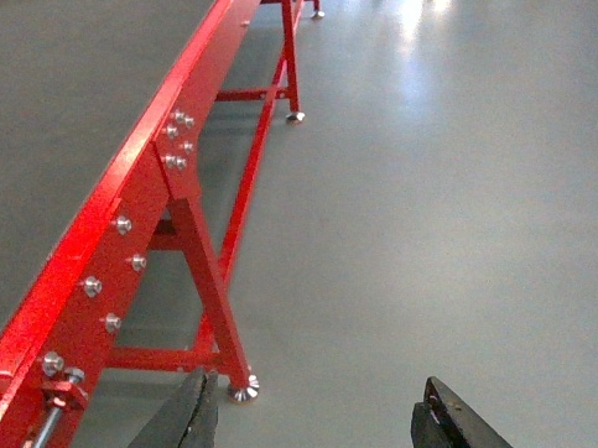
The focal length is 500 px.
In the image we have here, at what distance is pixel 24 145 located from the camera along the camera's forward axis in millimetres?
623

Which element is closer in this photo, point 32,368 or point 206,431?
point 206,431

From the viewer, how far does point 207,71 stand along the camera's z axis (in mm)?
872

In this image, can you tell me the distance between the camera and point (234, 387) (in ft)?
4.045

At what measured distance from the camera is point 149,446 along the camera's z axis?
7.5cm

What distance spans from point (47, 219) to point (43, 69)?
440 mm

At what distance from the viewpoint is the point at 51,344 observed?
1.262 feet

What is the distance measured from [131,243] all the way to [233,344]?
57.6 cm

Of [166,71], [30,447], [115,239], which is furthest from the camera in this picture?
[166,71]

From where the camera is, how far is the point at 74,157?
0.587 meters

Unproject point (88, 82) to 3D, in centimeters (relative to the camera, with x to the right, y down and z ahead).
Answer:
(-31.9, -21.5, 75.9)

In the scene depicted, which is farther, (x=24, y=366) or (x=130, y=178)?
(x=130, y=178)

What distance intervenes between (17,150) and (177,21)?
0.447 m

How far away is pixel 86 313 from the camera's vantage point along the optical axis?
0.443m

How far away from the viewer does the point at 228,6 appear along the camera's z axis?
1.022 m

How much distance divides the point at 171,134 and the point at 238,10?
21.07 inches

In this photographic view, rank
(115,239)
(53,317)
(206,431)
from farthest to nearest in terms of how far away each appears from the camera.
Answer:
(115,239), (53,317), (206,431)

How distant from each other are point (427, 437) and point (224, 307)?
910 millimetres

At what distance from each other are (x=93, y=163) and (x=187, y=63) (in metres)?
0.298

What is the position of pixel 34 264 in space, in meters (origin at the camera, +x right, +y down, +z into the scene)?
(-0.238, 0.036, 0.437)

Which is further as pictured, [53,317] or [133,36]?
[133,36]

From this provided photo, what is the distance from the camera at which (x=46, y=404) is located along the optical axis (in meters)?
0.379

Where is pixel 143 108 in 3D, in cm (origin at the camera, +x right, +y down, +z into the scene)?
(-20.9, -15.5, 67.2)
